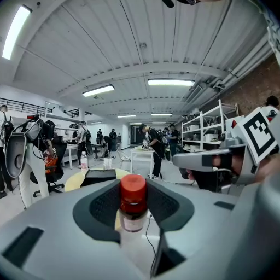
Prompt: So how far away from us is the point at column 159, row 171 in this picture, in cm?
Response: 213.5 cm

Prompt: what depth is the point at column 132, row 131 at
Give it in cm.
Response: 551.4 cm

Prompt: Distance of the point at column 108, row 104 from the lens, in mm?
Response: 3904 mm

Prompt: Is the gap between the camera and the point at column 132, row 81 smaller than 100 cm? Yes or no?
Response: No

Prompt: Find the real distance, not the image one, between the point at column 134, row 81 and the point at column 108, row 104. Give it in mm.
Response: 2179 mm

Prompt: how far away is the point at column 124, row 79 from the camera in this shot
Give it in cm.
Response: 204.3 cm

